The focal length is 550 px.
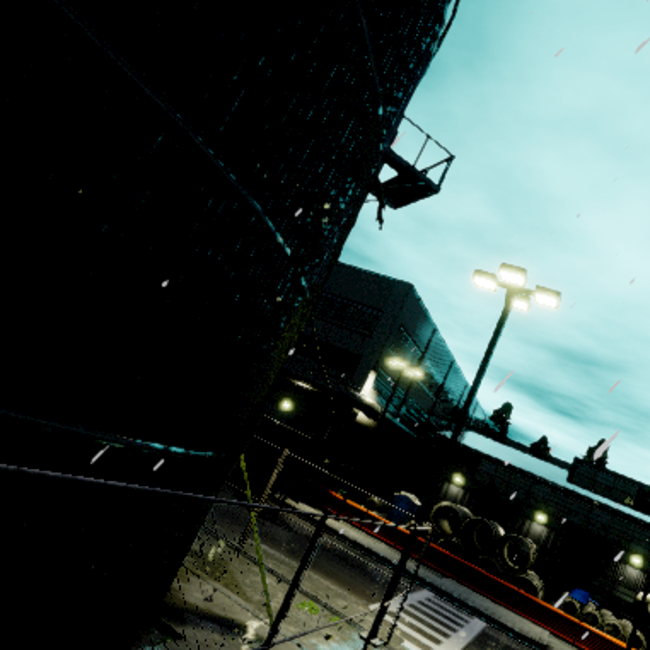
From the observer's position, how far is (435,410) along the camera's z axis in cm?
4843

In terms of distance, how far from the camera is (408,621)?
678 inches

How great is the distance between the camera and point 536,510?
35903 millimetres

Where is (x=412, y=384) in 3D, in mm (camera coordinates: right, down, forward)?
(6765, 4588, 40964)

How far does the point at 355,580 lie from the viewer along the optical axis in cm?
1950

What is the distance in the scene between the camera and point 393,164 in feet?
47.0

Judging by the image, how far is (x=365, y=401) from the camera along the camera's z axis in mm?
32398

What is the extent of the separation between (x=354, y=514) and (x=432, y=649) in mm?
16560

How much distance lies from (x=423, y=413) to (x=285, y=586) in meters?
33.2

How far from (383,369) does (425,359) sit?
7.16 m

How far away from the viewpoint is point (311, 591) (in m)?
15.3

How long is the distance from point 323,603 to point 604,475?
30.9 metres

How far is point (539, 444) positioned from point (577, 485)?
3558 centimetres

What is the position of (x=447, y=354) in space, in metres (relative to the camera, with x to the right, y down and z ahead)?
(10.92, 2.61, 47.03)

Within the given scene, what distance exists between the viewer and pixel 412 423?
44525 millimetres

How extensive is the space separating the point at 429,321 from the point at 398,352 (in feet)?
14.9

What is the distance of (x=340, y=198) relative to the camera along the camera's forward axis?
918 centimetres

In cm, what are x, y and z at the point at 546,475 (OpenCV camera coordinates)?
(1622, 1094, 3850)
